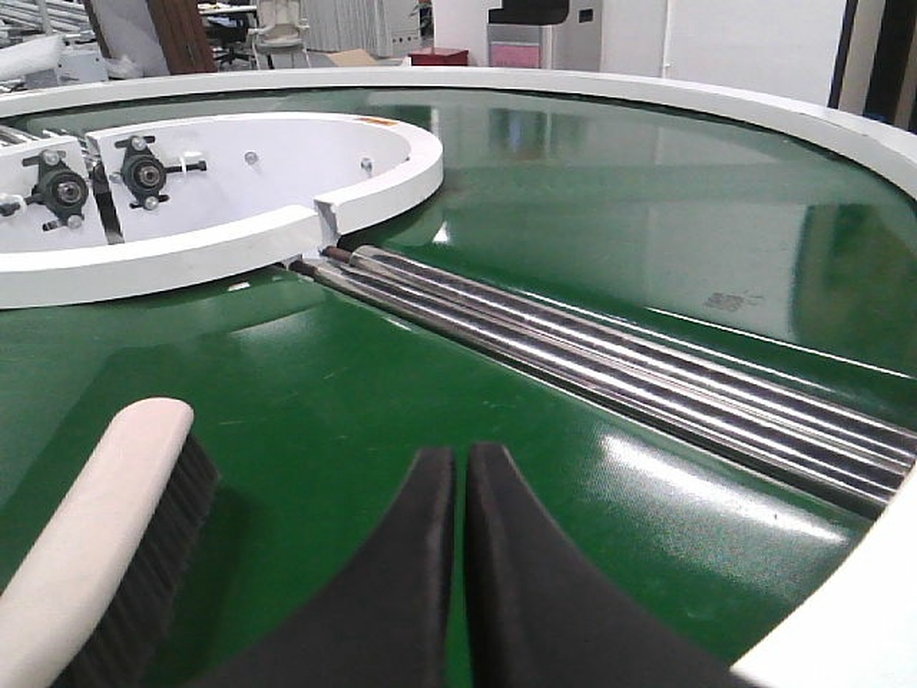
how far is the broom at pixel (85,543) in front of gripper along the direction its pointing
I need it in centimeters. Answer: 10.8cm
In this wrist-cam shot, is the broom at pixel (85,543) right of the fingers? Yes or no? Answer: no
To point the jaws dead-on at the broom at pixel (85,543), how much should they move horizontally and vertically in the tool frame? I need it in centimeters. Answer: left by 13.1cm, then down by 9.2cm
